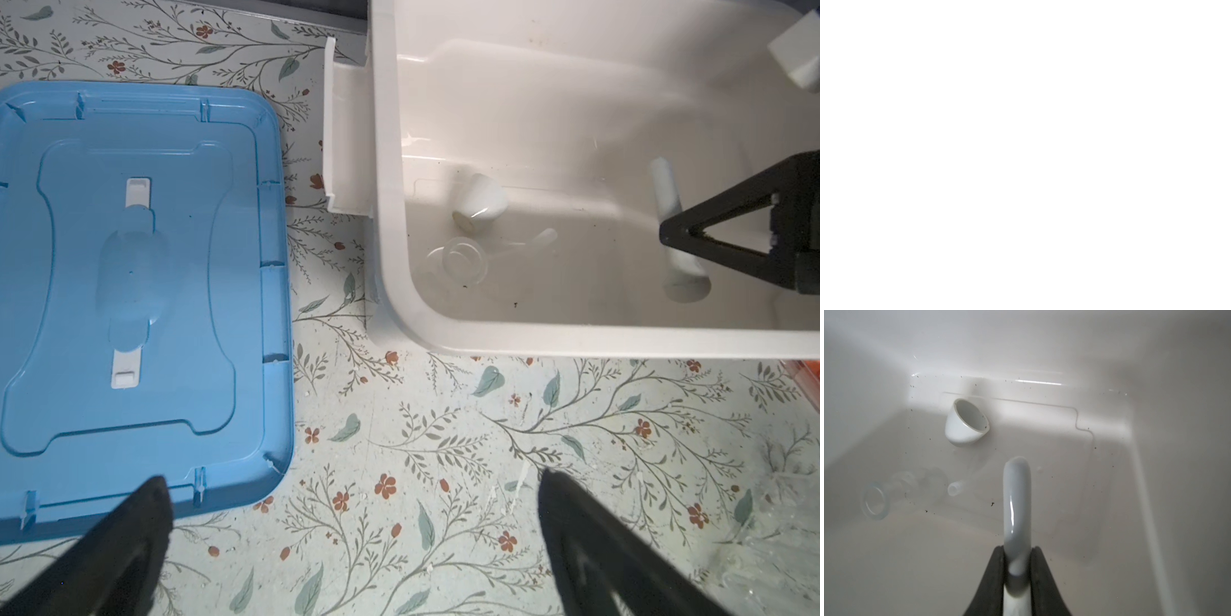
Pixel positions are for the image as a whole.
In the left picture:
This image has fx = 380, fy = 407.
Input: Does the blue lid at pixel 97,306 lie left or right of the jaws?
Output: left
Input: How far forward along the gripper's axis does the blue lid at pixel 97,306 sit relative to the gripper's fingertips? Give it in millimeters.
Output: about 194 mm
